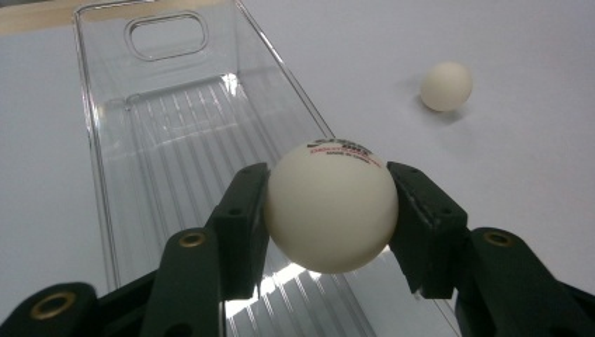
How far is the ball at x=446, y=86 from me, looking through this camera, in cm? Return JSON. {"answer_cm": 23.7}
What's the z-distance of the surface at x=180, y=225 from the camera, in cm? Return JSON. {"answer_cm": 19.0}
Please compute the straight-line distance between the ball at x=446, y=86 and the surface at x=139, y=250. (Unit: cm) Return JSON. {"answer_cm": 24.6}
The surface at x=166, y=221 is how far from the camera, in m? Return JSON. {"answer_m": 0.191}
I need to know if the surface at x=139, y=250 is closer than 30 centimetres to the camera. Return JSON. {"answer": true}
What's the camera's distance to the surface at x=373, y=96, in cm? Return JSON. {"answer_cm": 27.0}
